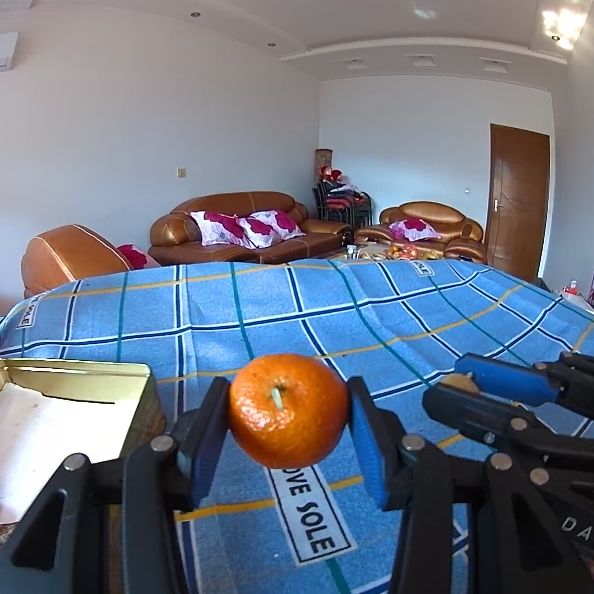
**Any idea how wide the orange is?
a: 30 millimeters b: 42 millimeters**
b

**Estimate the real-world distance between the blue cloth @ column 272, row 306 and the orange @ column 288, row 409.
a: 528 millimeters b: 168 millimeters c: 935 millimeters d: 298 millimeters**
d

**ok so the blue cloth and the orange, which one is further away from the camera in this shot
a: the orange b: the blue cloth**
b

